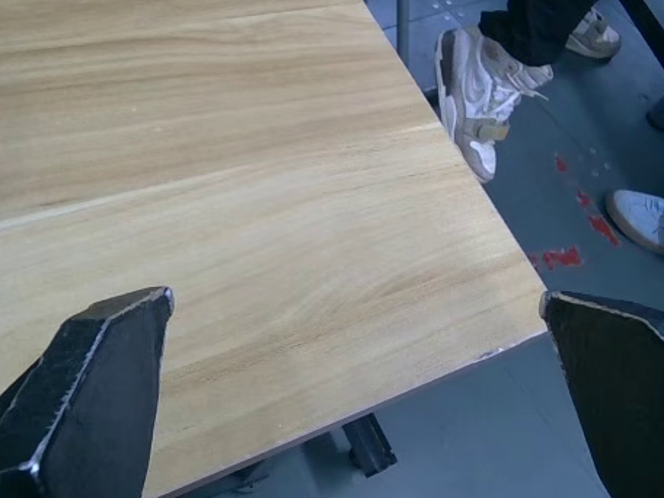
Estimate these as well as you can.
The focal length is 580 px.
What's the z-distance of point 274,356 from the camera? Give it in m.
around 0.186 metres

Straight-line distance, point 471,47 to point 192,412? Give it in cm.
around 92.3 centimetres

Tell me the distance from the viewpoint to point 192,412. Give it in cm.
around 17.1 centimetres

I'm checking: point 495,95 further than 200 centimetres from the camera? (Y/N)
N

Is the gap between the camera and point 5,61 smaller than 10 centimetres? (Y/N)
N

